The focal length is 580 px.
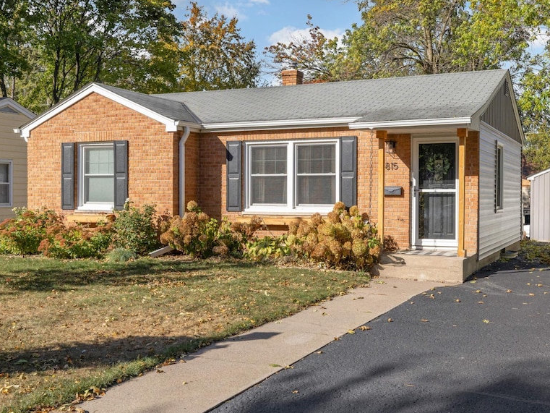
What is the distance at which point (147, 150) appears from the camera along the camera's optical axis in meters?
13.9

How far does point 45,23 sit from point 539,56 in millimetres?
22332

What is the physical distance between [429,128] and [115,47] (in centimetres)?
2255

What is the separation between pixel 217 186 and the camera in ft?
46.1

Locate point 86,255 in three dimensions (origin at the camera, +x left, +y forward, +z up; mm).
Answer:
(4201, 13253, -1097)

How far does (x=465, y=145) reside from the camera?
10.9 meters

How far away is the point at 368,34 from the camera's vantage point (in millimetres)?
26871

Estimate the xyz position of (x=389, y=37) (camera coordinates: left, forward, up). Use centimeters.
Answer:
(-524, 2621, 767)

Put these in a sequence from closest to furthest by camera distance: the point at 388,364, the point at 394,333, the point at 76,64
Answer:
1. the point at 388,364
2. the point at 394,333
3. the point at 76,64

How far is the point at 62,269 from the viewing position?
37.6ft

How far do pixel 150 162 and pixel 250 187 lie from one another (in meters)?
2.43

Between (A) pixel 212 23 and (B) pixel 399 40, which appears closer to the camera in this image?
(B) pixel 399 40

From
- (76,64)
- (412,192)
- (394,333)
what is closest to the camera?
(394,333)

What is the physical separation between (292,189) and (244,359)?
7.78 meters

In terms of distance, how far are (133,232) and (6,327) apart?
634 centimetres

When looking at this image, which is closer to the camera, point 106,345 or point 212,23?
point 106,345

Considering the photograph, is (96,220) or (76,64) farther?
(76,64)

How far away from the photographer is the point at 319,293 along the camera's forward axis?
898cm

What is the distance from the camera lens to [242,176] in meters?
13.7

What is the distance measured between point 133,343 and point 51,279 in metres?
4.74

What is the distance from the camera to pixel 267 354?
5.80 metres

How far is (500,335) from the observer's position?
6.56 meters

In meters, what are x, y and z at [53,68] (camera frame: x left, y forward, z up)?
(11.26, 30.38, 7.05)
